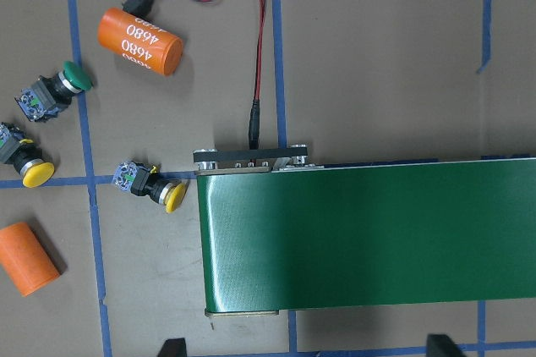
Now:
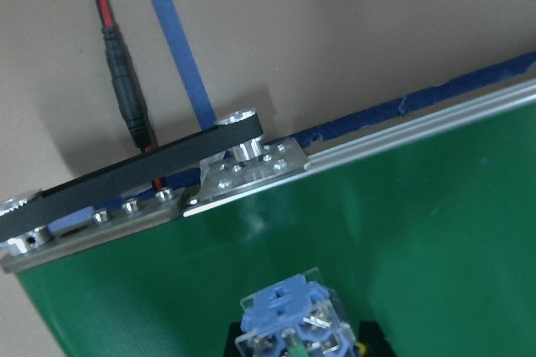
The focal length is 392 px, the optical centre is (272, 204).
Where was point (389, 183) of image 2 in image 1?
[352, 181]
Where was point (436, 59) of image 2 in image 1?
[389, 149]
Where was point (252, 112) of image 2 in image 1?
[305, 145]
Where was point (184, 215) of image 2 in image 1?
[272, 171]
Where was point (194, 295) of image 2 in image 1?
[265, 205]
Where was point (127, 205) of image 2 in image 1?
[249, 163]
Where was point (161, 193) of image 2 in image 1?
[263, 163]
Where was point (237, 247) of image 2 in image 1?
[288, 190]
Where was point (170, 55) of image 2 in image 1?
[276, 117]
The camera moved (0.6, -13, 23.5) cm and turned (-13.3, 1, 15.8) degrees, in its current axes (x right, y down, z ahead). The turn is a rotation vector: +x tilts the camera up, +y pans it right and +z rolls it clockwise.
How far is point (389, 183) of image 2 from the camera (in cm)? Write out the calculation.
Match in image 1: (352, 181)
Lens distortion: small
With the camera's turn undone = (352, 181) rotated by (13.3, -1, -15.8) degrees = (326, 67)
Disparity in y = 67 - 183 = -116 px
Pixels from centre = 67 - 204 = -137 px
Depth = (focal length × move down - pixels from centre × move ahead) / disparity = (392 × (-13) - (-137) × 23.5) / (-116) = (-5096 - (-3219.5)) / (-116) = -1876.5 / (-116) = 16.2 cm
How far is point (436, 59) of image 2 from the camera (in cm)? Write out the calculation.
Match in image 1: (389, 149)
Lens distortion: small
With the camera's turn undone = (389, 149) rotated by (13.3, -1, -15.8) degrees = (356, 21)
Disparity in x = 356 - 436 = -80 px
Pixels from centre = 356 - 272 = 84 px
Depth = (focal length × move right - pixels from centre × move ahead) / disparity = (392 × 0.6 - 84 × 23.5) / (-80) = (235.2 - 1974) / (-80) = -1738.8 / (-80) = 21.7 cm
